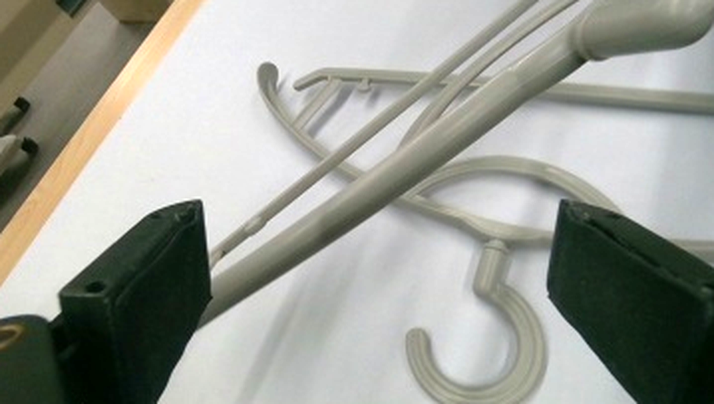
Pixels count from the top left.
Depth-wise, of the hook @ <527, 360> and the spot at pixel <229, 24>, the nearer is the hook @ <527, 360>.
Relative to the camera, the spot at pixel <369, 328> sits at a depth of 231 mm.
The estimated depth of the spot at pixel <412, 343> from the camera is 219 mm.
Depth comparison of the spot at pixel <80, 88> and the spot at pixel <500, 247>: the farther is the spot at pixel <80, 88>.
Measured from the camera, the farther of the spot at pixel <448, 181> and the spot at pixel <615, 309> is the spot at pixel <448, 181>.
